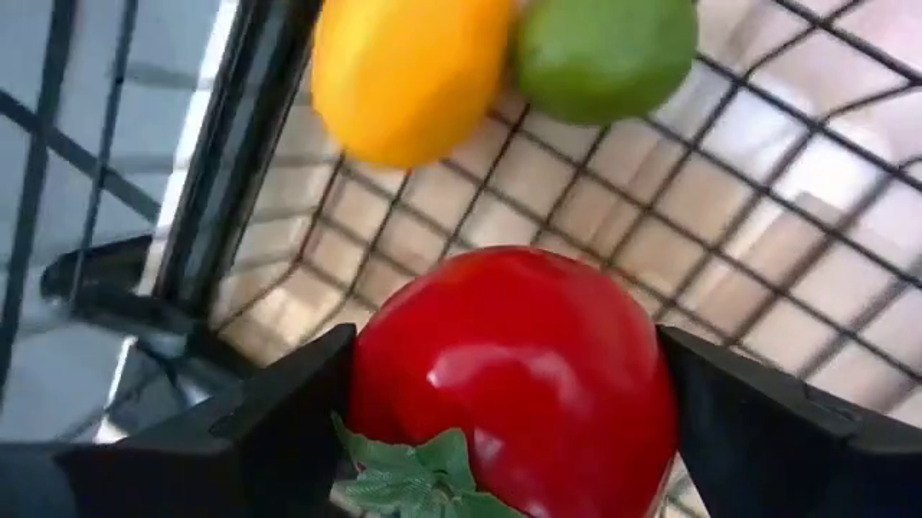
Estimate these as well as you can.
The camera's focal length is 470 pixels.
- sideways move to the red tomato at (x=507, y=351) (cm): left by 0.3
